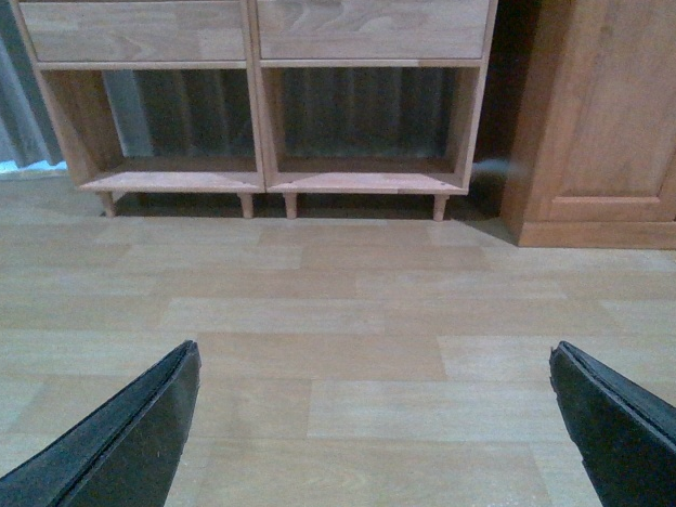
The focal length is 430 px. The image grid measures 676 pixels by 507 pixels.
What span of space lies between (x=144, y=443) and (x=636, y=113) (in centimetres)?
129.9

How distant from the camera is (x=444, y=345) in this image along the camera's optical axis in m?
0.852

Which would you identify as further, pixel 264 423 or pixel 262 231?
pixel 262 231

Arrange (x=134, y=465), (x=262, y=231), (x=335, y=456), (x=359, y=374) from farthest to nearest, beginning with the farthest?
(x=262, y=231) → (x=359, y=374) → (x=335, y=456) → (x=134, y=465)

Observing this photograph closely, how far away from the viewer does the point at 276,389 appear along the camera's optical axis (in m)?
0.756

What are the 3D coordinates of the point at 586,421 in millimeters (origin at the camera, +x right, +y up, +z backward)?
(51, -34, -87)

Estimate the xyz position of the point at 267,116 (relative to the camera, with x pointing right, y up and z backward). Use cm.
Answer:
(-19.9, 38.5, -121.7)

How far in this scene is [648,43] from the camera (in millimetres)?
978

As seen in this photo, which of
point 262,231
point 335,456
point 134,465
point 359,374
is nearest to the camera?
point 134,465

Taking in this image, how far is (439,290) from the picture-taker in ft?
3.291

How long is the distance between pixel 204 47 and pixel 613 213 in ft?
3.888

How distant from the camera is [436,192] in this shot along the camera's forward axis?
1306 millimetres

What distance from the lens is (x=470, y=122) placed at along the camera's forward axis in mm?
1197

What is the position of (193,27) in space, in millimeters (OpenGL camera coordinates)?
(-367, 574, -1097)

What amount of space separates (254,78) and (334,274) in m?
0.568

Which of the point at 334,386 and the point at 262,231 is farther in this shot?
the point at 262,231

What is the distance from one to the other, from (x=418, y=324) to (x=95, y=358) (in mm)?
641

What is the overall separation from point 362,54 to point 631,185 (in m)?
0.792

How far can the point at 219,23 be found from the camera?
1.089 metres

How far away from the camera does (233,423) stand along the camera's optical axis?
0.696m

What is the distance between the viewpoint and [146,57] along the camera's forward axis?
1139 millimetres

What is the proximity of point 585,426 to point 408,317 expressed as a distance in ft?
2.778

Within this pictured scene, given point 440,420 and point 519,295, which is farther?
point 519,295
